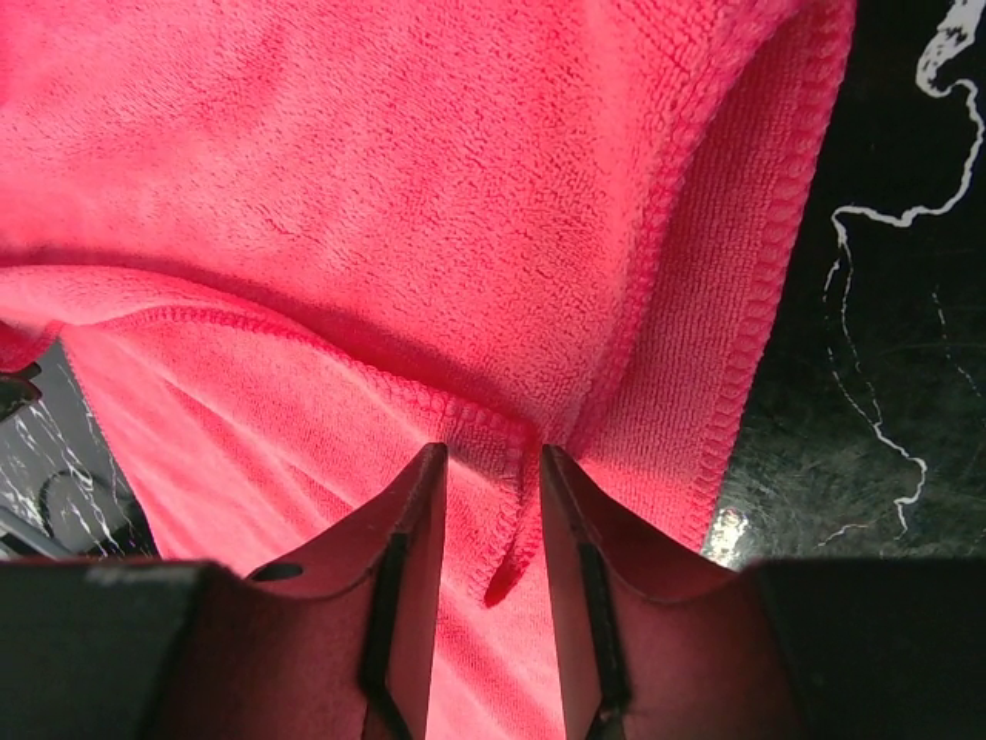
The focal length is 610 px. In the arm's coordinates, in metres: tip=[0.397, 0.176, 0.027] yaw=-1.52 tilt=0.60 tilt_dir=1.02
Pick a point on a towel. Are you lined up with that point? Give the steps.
Towel: at (324, 238)
Going straight down, the gripper lands at: (494, 452)
Offset right in the picture ≈ -0.053 m
Offset up in the picture ≈ 0.045 m
Picture right, in the arm's axes = (cos(yaw), sin(yaw)) = (cos(-1.52), sin(-1.52)) = (0.051, -0.999)
Picture up, in the arm's axes = (-sin(yaw), cos(yaw)) = (0.999, 0.051)
Move = offset right × picture right + offset up × picture up = -0.053 × (0.051, -0.999) + 0.045 × (0.999, 0.051) = (0.042, 0.055) m
Target = tip + move = (0.397, 0.176) + (0.042, 0.055) = (0.439, 0.231) m
Distance to move = √(0.042² + 0.055²) = 0.069 m
Lined up (within 0.02 m)? 0.069 ≥ 0.02, so no
